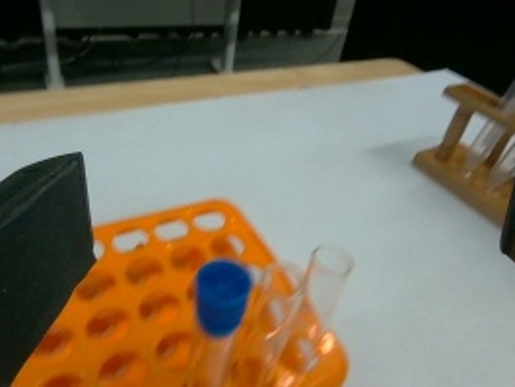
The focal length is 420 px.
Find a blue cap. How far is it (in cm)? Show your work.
Position in the image: (224, 279)
Edges: (224, 261), (224, 335)
Size in pixels = 335 - 261 = 74 px
Physical size: about 2.1 cm
Distance = focal length * physical size / size in pixels = 420 * 2.1 / 74 = 11.9 cm
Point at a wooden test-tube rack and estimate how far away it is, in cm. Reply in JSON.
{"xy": [440, 158], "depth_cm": 39.9}
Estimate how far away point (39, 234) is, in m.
0.071
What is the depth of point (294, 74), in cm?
60.9
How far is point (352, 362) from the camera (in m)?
0.232
